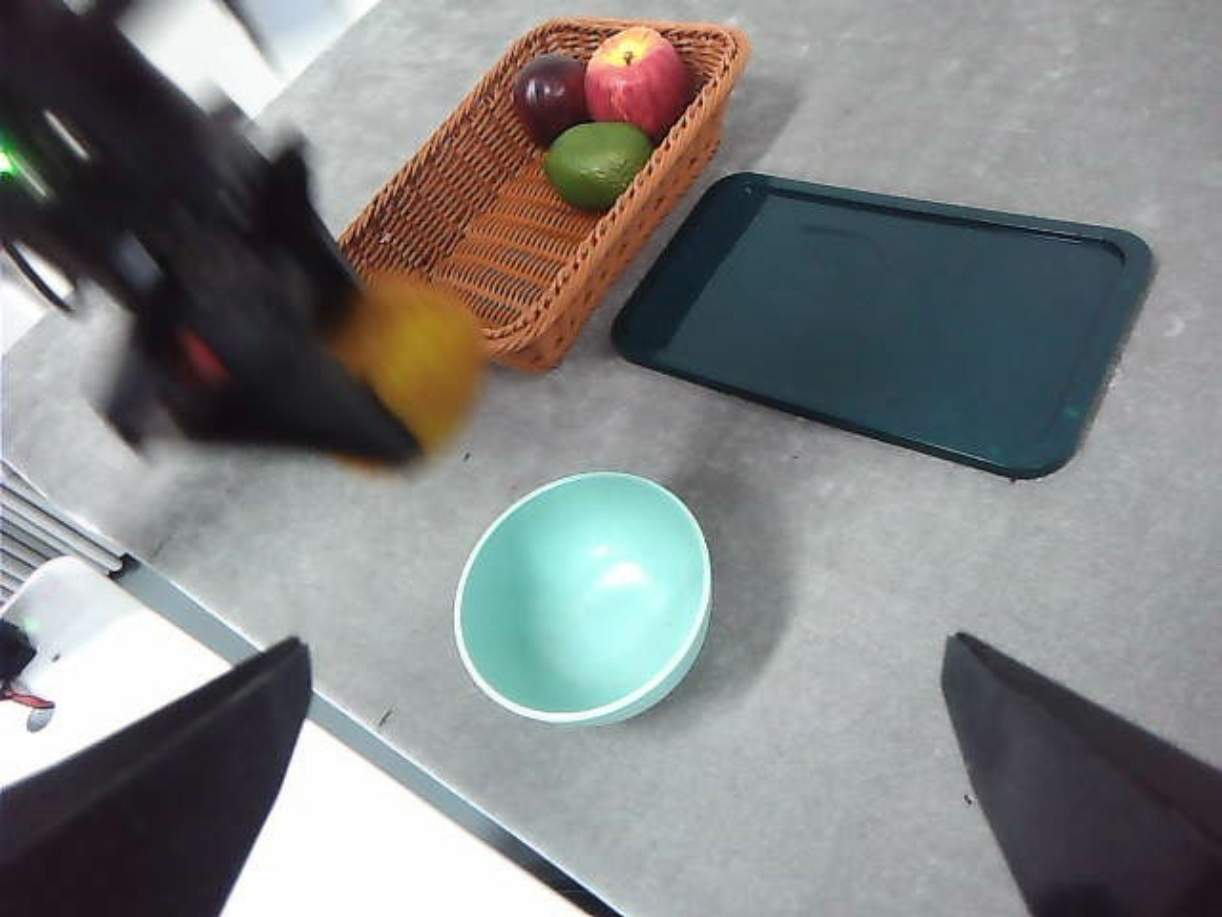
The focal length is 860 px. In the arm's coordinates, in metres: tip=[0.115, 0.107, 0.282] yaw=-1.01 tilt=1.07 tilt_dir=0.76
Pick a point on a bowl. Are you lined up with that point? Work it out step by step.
Bowl: at (585, 597)
Going straight down, the gripper lands: below the image
Error right in the image ≈ -0.111 m
Error up in the image ≈ 0.160 m
Image right, in the arm's axes = (cos(yaw), sin(yaw)) = (cos(-1.01), sin(-1.01)) = (0.532, -0.847)
Image up, in the arm's axes = (-sin(yaw), cos(yaw)) = (0.847, 0.532)
Move = error right · image right + error up · image up = -0.111 · (0.532, -0.847) + 0.160 · (0.847, 0.532) = (0.076, 0.179) m
Target = tip + move = (0.115, 0.107) + (0.076, 0.179) = (0.191, 0.286) m
Distance to move = √(0.076² + 0.179²) = 0.194 m
Lined up (within 0.02 m)? 0.194 ≥ 0.02, so no
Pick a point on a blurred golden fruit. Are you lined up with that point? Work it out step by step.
Blurred golden fruit: at (405, 363)
Going straight down, the gripper lands: below the image
Error right in the image ≈ -0.091 m
Error up in the image ≈ 0.133 m
Image right, in the arm's axes = (cos(yaw), sin(yaw)) = (cos(-1.01), sin(-1.01)) = (0.532, -0.847)
Image up, in the arm's axes = (-sin(yaw), cos(yaw)) = (0.847, 0.532)
Move = error right · image right + error up · image up = -0.091 · (0.532, -0.847) + 0.133 · (0.847, 0.532) = (0.064, 0.148) m
Target = tip + move = (0.115, 0.107) + (0.064, 0.148) = (0.179, 0.255) m
Distance to move = √(0.064² + 0.148²) = 0.161 m
Lined up (within 0.02 m)? 0.161 ≥ 0.02, so no
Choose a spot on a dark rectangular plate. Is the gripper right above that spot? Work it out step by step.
Dark rectangular plate: at (890, 316)
Going straight down, the gripper lands: below the image
Error right in the image ≈ 0.067 m
Error up in the image ≈ 0.304 m
Image right, in the arm's axes = (cos(yaw), sin(yaw)) = (cos(-1.01), sin(-1.01)) = (0.532, -0.847)
Image up, in the arm's axes = (-sin(yaw), cos(yaw)) = (0.847, 0.532)
Move = error right · image right + error up · image up = 0.067 · (0.532, -0.847) + 0.304 · (0.847, 0.532) = (0.293, 0.105) m
Target = tip + move = (0.115, 0.107) + (0.293, 0.105) = (0.408, 0.212) m
Distance to move = √(0.293² + 0.105²) = 0.311 m
Lined up (within 0.02 m)? 0.311 ≥ 0.02, so no
